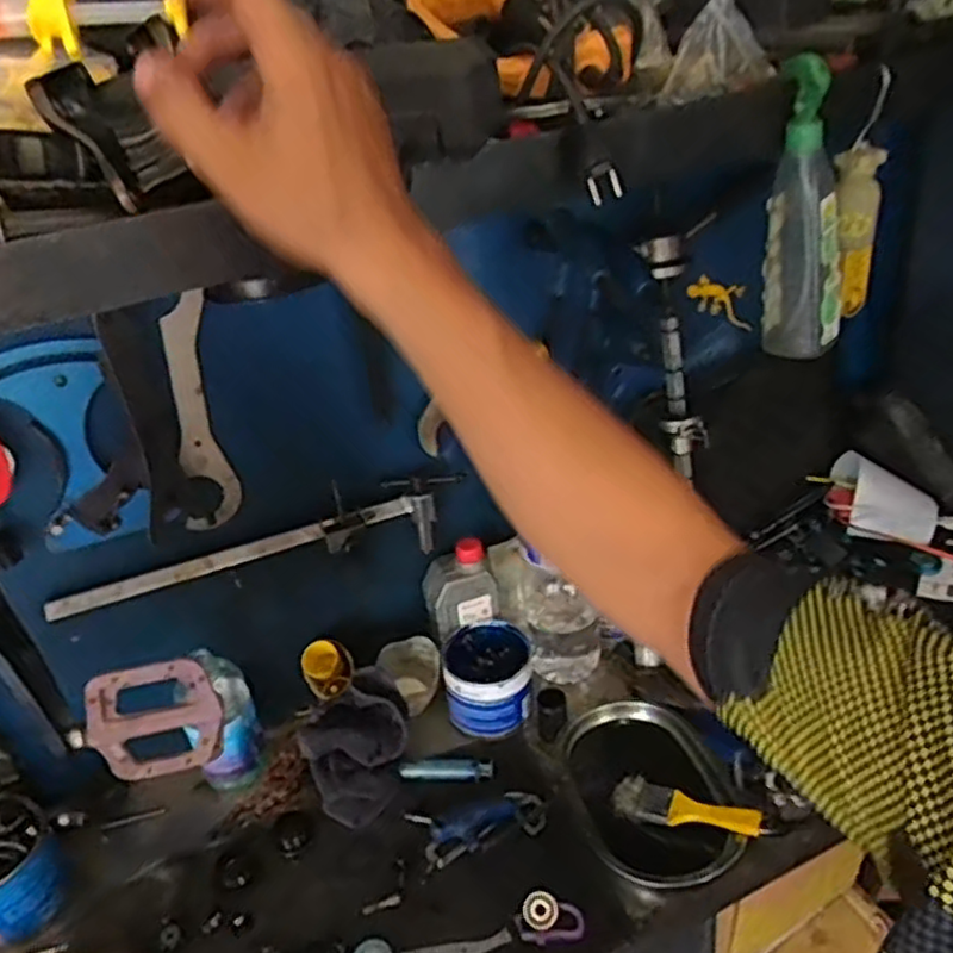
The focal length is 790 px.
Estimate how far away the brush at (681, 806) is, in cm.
76.6
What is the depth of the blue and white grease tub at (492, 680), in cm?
91.5
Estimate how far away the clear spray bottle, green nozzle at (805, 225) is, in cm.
66.6
